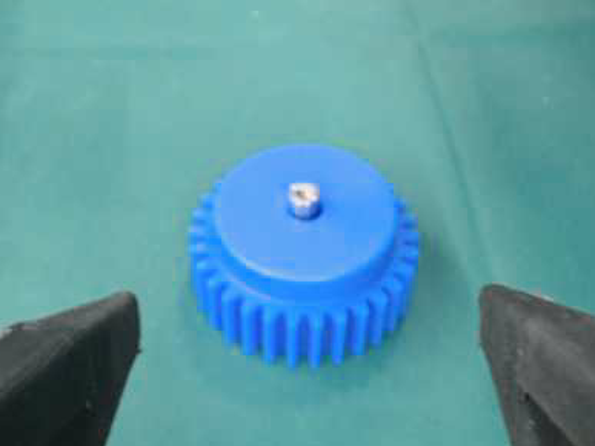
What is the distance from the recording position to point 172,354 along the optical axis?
1.280 ft

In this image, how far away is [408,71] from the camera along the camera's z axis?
1.654 ft

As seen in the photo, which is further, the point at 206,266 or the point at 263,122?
the point at 263,122

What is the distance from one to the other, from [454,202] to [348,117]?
0.233 ft

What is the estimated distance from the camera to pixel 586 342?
12.0 centimetres

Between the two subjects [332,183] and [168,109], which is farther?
[168,109]

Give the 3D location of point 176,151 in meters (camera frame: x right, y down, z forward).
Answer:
(-0.056, -0.033, 0.463)

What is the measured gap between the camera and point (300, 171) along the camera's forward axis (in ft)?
1.320

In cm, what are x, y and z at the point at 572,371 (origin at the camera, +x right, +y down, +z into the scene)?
(3.3, 1.8, 12.0)

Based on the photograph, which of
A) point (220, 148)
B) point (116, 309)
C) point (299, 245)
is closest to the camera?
point (116, 309)

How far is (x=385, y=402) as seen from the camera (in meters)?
0.376

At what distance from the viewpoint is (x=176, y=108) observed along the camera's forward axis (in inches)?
18.99

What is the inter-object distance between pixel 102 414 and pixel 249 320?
0.776 ft

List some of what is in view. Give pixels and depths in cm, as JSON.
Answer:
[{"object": "shaft", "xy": [302, 203], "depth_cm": 38.0}, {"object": "gear", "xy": [306, 249], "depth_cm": 37.5}]

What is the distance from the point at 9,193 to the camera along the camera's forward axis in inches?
17.47

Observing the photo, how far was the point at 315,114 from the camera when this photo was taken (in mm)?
481

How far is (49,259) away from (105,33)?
151 millimetres

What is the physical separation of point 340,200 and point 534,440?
25.9cm
